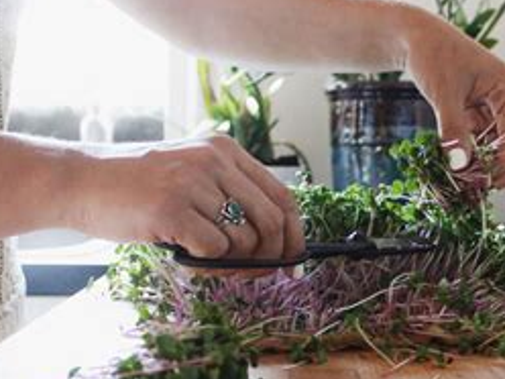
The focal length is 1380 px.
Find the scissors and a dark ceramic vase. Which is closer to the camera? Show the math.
Scissors: pixel (312, 253), depth ≈ 87.3 cm
Dark ceramic vase: pixel (373, 129), depth ≈ 148.0 cm
Comparison: 87.3 < 148.0
Closer to the camera: scissors
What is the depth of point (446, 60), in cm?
101.5
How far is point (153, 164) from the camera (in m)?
0.794
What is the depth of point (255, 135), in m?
1.670
